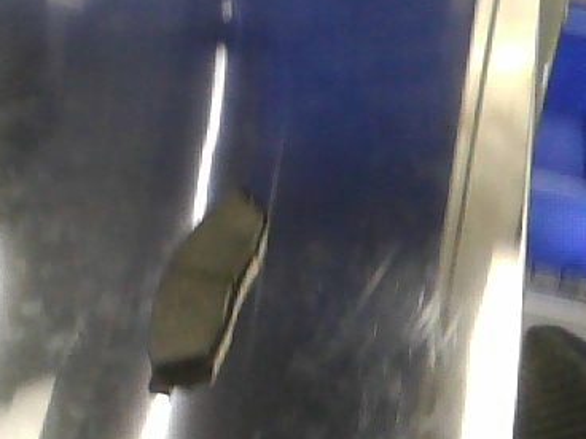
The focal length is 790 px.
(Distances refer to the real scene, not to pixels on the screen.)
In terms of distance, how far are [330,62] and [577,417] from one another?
0.397 m

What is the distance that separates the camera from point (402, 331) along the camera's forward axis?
14.04 inches

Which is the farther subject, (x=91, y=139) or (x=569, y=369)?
(x=91, y=139)

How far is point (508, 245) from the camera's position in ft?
1.258

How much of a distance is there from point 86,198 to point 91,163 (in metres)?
0.026

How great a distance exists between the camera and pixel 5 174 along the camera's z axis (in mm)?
432

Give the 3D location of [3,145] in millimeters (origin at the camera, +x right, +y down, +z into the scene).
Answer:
(-167, -43, 447)

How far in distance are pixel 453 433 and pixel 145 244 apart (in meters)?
0.171

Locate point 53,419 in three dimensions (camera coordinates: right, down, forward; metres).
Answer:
(-0.102, 0.085, 0.335)

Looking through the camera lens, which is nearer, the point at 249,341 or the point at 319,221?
the point at 249,341

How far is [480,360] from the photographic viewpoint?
34.5cm

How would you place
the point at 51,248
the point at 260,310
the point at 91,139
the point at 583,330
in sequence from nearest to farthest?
the point at 260,310
the point at 51,248
the point at 91,139
the point at 583,330

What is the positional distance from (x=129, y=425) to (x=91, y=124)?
0.195 meters

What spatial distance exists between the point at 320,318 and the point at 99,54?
0.247m

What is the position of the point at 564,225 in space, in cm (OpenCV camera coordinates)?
(36.0, 0.6, 108.1)

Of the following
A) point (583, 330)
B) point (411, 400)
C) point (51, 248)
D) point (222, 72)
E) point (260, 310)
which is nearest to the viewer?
point (411, 400)

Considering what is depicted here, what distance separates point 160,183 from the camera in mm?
422

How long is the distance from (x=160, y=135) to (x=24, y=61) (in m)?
0.123

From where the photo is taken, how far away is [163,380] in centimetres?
34.2

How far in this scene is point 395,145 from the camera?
0.432 m

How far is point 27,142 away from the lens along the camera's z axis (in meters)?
0.449

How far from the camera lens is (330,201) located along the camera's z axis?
40.8cm

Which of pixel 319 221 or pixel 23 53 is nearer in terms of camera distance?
pixel 319 221
